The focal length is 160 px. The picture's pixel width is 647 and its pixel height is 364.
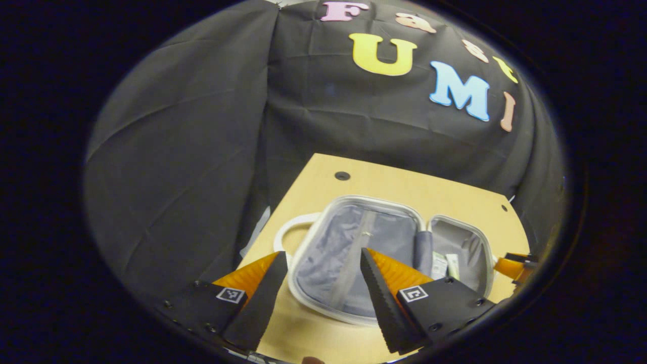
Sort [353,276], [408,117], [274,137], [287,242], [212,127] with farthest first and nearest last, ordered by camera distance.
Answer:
1. [274,137]
2. [408,117]
3. [212,127]
4. [287,242]
5. [353,276]

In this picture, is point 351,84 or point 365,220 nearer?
point 365,220

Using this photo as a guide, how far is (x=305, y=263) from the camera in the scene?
25.5 cm

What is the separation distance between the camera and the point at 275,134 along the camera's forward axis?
1.022 metres

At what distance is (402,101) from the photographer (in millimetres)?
674

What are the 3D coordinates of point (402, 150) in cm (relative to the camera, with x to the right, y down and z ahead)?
(44.2, -22.0, 80.7)

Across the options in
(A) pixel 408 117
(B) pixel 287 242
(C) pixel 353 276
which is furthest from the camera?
(A) pixel 408 117

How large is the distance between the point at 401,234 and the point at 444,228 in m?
0.147

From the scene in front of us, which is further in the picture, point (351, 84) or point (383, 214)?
point (351, 84)

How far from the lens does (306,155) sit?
1.030 m

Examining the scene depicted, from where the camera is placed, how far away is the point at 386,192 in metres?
0.534

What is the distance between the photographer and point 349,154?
0.931 metres

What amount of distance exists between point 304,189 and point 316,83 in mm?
716

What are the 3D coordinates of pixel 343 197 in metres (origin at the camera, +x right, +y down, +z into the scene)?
(0.050, 0.033, 0.390)

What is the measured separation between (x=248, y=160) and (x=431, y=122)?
110.2 centimetres

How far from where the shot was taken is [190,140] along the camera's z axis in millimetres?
477

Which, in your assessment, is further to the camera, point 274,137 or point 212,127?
point 274,137

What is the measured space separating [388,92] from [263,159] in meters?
0.947

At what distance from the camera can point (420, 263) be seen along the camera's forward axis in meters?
0.238

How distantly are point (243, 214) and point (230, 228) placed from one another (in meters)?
0.161

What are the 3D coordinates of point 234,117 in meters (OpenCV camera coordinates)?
(-0.466, -0.407, 0.691)

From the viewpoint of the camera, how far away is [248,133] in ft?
2.805

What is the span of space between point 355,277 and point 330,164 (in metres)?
0.529
